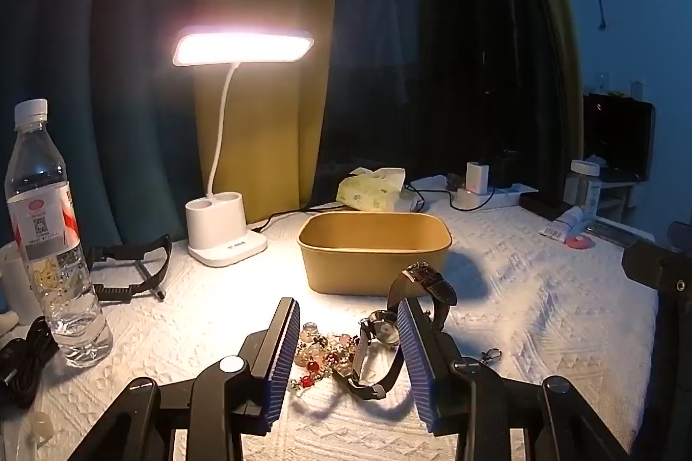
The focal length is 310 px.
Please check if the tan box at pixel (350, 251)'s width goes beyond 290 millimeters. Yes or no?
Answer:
no
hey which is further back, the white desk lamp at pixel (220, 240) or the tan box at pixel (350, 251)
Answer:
the white desk lamp
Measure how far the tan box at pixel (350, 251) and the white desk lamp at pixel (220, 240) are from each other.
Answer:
21.9 centimeters
